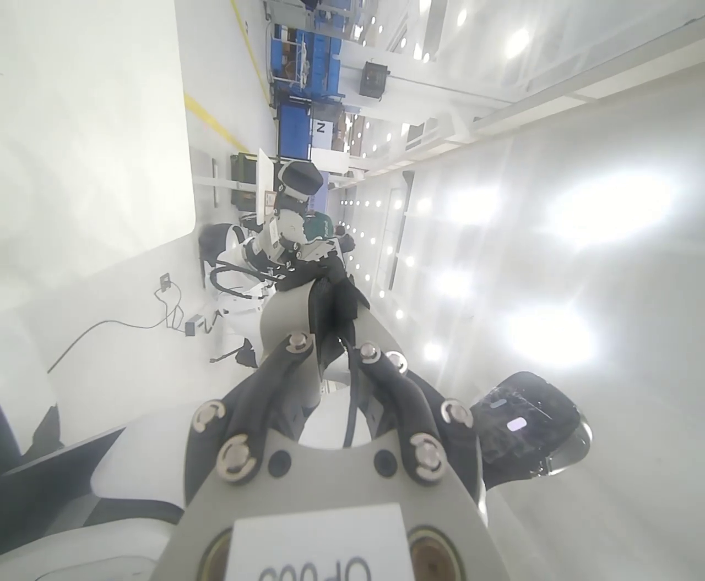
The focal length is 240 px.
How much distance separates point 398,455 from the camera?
61 mm

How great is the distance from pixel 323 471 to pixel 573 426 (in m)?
0.636

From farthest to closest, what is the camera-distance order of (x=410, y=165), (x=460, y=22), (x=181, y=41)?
(x=410, y=165) → (x=460, y=22) → (x=181, y=41)

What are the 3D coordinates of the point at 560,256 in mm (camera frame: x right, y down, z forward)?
(2950, -425, 3264)

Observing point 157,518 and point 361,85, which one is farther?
point 361,85

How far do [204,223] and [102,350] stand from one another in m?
1.566

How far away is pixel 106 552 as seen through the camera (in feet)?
1.069

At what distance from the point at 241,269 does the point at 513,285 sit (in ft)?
14.670

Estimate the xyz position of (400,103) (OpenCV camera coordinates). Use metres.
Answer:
(1.213, -3.650, 4.830)

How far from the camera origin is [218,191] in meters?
2.794

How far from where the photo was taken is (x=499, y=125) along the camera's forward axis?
13.050ft

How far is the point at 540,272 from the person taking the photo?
3.486m

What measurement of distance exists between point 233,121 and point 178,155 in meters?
3.123

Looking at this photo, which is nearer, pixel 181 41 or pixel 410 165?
pixel 181 41

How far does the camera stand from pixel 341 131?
6.047m

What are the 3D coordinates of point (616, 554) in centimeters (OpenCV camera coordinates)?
(313.9, 301.3, 277.1)

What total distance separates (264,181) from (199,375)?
6.731 ft

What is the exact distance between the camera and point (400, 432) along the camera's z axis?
2.57 inches

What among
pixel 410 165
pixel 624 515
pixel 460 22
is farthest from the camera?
pixel 410 165

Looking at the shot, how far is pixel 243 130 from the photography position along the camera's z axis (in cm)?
348.2

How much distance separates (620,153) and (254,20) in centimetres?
511.4

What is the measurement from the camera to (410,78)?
14.683ft

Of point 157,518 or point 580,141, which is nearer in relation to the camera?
point 157,518
